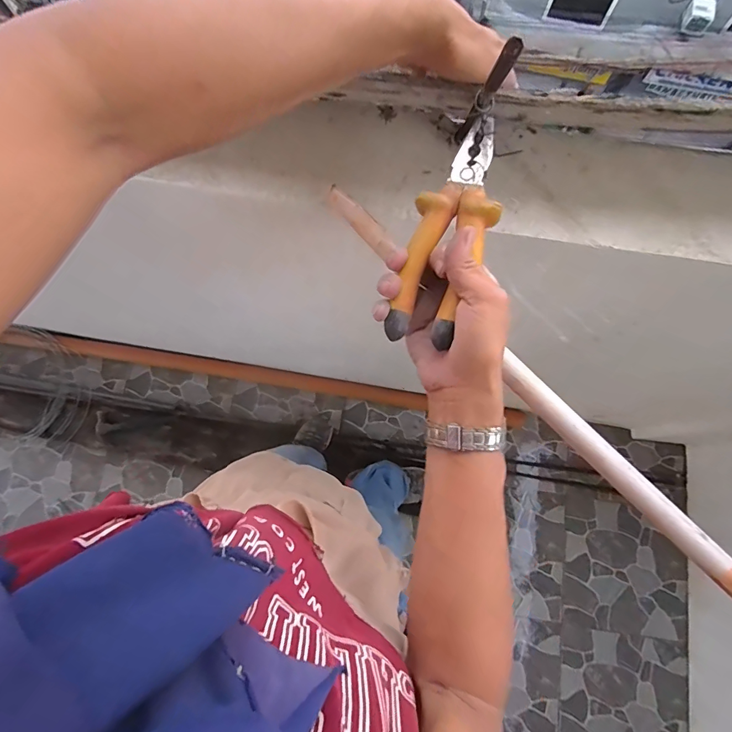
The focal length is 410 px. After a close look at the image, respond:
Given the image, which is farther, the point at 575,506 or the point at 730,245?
the point at 575,506

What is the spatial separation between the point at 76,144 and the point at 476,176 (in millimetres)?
272

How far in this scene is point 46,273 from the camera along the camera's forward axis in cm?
17.4

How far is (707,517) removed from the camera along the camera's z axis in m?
1.116

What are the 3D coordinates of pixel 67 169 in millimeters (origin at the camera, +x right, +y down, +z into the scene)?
(-128, -84, 177)

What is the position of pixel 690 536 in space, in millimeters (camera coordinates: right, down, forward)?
(277, 145, 353)

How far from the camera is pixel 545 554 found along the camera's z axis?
123.0cm

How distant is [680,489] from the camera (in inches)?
47.40

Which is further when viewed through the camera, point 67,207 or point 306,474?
point 306,474

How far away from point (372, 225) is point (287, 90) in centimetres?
17.5

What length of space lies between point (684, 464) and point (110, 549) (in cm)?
149.4

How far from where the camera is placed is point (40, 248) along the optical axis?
0.541 ft

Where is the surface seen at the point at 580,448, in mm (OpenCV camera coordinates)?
(194, 75, 374)

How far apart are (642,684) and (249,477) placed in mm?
1260

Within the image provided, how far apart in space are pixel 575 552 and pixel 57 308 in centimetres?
174.2

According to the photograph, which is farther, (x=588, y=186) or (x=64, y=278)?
(x=64, y=278)

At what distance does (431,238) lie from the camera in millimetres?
333

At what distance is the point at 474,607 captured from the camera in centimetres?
30.5

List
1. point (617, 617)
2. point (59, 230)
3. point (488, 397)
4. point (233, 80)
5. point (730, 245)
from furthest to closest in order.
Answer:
1. point (617, 617)
2. point (730, 245)
3. point (488, 397)
4. point (233, 80)
5. point (59, 230)

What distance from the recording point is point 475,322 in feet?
0.962

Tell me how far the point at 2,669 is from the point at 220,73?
0.252m

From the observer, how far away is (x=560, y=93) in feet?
1.117

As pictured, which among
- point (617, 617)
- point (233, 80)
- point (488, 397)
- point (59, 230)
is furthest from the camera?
point (617, 617)
